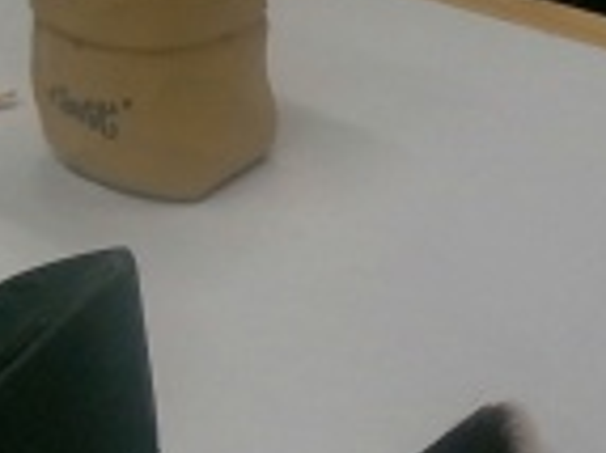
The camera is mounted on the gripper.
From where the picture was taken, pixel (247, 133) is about 0.34 metres away.
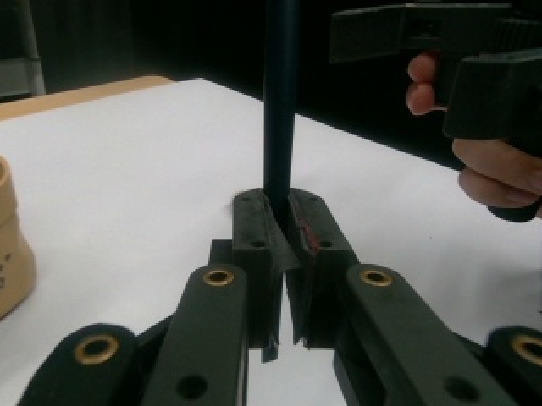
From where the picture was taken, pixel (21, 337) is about 0.18 metres away.
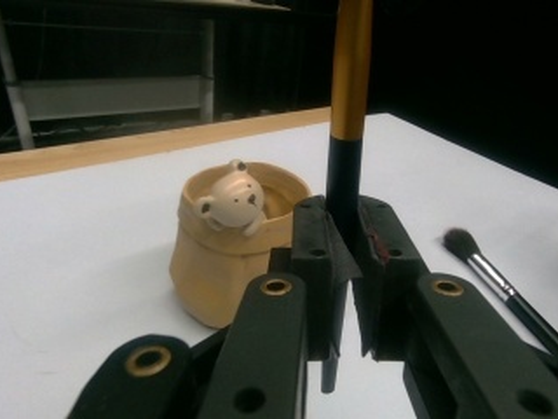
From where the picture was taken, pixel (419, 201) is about 0.40 metres away.
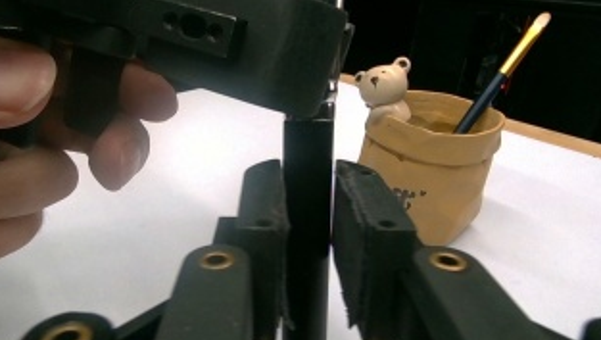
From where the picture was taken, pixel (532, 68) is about 1.77 metres away.
